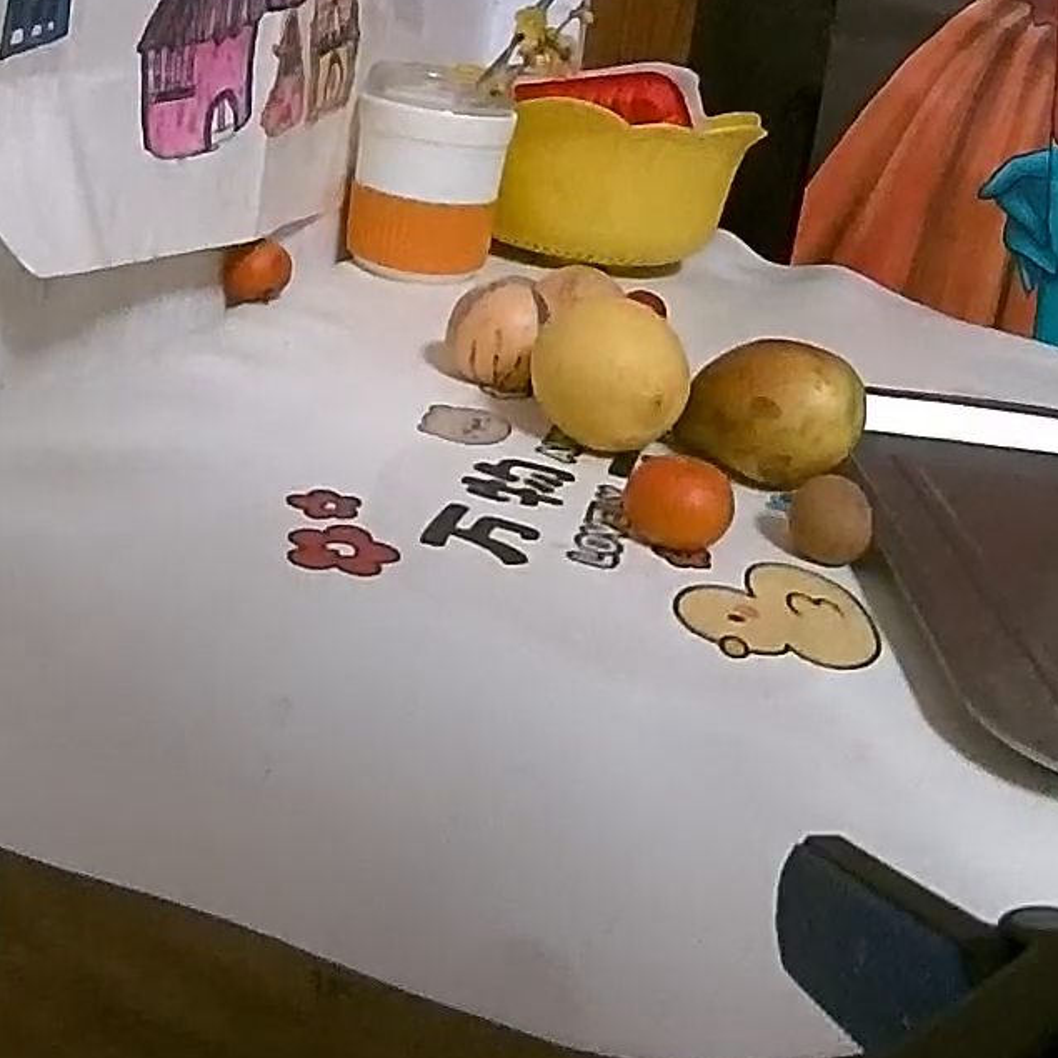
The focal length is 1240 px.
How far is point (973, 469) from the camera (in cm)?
47.0
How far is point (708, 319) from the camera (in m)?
0.652
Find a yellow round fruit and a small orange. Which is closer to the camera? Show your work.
Yellow round fruit: at (607, 372), depth ≈ 41.1 cm
Small orange: at (682, 499), depth ≈ 35.8 cm
Comparison: 35.8 < 41.1
Closer to the camera: small orange
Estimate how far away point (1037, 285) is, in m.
0.976
